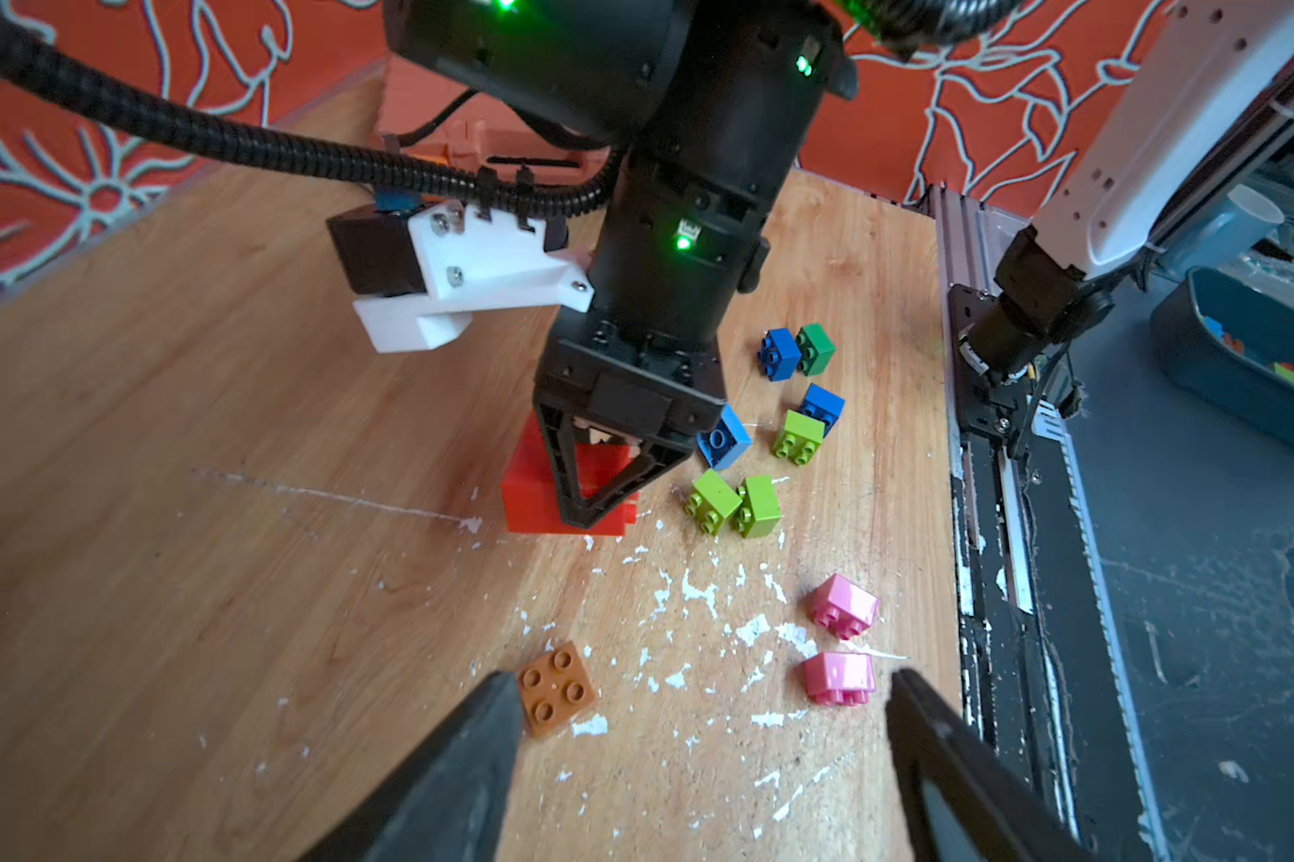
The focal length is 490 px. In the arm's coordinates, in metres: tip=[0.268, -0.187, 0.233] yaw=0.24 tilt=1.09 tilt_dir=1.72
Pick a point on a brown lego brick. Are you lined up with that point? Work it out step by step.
Brown lego brick: pixel (556, 680)
Going straight down, the gripper lands at: (634, 753)
Offset right in the picture ≈ -0.047 m
Offset up in the picture ≈ 0.030 m
Picture right, in the arm's axes = (cos(yaw), sin(yaw)) = (cos(0.24), sin(0.24)) = (0.971, 0.238)
Picture up, in the arm's axes = (-sin(yaw), cos(yaw)) = (-0.238, 0.971)
Move = offset right × picture right + offset up × picture up = -0.047 × (0.971, 0.238) + 0.030 × (-0.238, 0.971) = (-0.053, 0.018) m
Target = tip + move = (0.268, -0.187) + (-0.053, 0.018) = (0.215, -0.169) m
Distance to move = √((-0.053)² + 0.018²) = 0.056 m
Lined up (within 0.02 m)? 0.056 ≥ 0.02, so no
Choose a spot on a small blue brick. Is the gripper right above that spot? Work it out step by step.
Small blue brick: pixel (719, 452)
Going straight down, the gripper lands at: (634, 753)
Offset right in the picture ≈ 0.050 m
Offset up in the picture ≈ 0.181 m
Picture right, in the arm's axes = (cos(yaw), sin(yaw)) = (cos(0.24), sin(0.24)) = (0.971, 0.238)
Picture up, in the arm's axes = (-sin(yaw), cos(yaw)) = (-0.238, 0.971)
Move = offset right × picture right + offset up × picture up = 0.050 × (0.971, 0.238) + 0.181 × (-0.238, 0.971) = (0.005, 0.188) m
Target = tip + move = (0.268, -0.187) + (0.005, 0.188) = (0.273, 0.001) m
Distance to move = √(0.005² + 0.188²) = 0.188 m
Lined up (within 0.02 m)? 0.188 ≥ 0.02, so no
